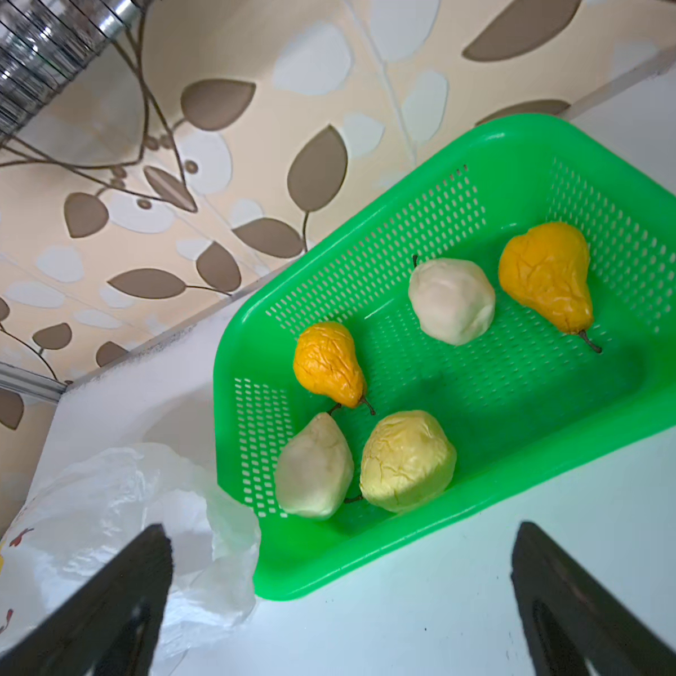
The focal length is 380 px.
The green basket near 537,404 lies ahead of the gripper tips, along the gripper axis, by 19 centimeters.
Horizontally, the green basket near 537,404 is offset from the gripper to the right.
